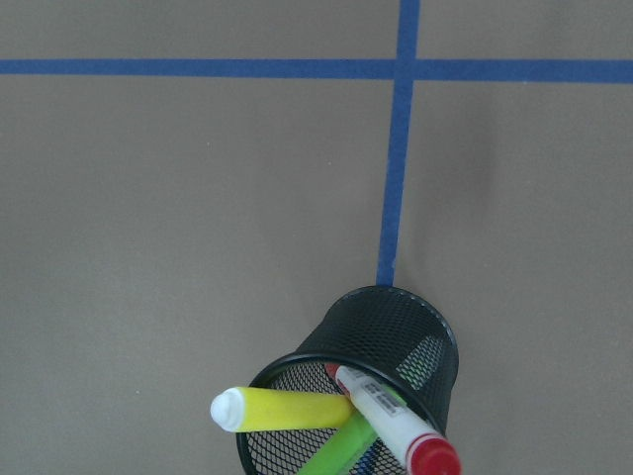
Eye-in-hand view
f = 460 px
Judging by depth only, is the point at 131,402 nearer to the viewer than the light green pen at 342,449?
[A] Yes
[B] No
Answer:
[B] No
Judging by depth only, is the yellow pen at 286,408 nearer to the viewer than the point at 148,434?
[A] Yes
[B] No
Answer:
[A] Yes
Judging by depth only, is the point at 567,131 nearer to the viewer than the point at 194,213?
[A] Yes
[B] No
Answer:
[A] Yes
